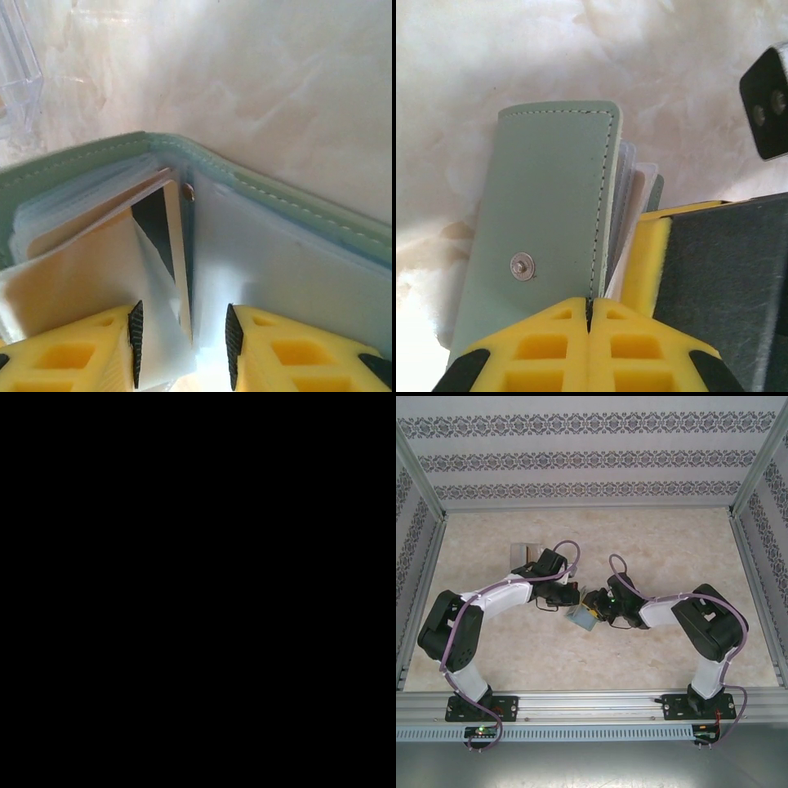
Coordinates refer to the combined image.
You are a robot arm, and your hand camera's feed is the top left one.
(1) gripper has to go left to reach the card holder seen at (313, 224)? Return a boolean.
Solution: False
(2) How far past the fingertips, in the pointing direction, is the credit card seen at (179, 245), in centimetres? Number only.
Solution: 1.7
